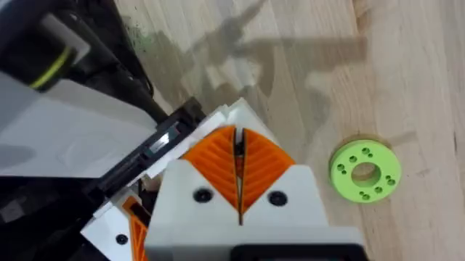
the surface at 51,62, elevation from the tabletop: 0.27 m
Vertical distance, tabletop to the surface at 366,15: 0.00 m
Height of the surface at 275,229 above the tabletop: 0.29 m
